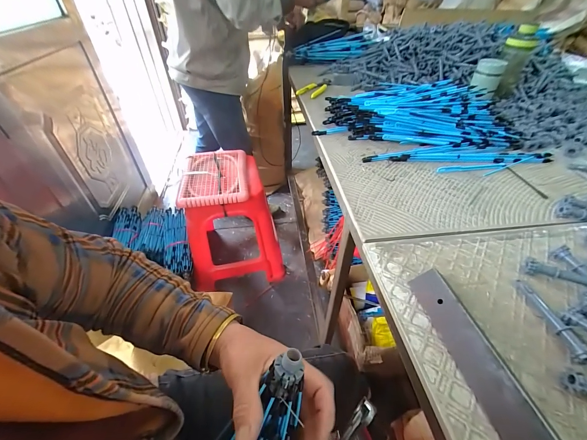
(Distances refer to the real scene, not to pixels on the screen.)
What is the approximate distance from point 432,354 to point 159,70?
88.31 inches

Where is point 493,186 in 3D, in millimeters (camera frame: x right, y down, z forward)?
(356, -59, 474)

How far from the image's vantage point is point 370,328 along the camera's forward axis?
0.887 meters

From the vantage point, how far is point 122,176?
140.5cm

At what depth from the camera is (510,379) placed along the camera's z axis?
228 mm

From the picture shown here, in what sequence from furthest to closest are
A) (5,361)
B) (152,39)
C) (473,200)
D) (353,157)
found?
(152,39)
(353,157)
(473,200)
(5,361)

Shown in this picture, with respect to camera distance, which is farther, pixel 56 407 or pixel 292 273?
pixel 292 273

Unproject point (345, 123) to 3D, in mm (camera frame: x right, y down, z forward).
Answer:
(117, -219, 603)

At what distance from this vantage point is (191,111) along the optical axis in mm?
2147

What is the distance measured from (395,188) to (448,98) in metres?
0.298

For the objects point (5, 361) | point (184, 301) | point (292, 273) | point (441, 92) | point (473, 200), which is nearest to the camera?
point (5, 361)

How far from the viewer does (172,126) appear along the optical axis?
2.208 meters

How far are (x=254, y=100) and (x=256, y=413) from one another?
4.151ft

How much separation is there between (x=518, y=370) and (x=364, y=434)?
75.1 cm

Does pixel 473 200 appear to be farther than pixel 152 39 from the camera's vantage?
No

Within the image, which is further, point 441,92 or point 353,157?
point 441,92

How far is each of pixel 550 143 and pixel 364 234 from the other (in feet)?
1.683

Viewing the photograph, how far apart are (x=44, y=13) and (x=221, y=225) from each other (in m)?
1.055

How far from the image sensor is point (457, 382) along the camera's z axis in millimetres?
248

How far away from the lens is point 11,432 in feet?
0.449

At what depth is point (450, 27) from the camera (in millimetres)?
906

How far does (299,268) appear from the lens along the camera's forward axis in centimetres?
125.6

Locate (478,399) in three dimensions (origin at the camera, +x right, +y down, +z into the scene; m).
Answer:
(0.166, 0.161, 0.239)
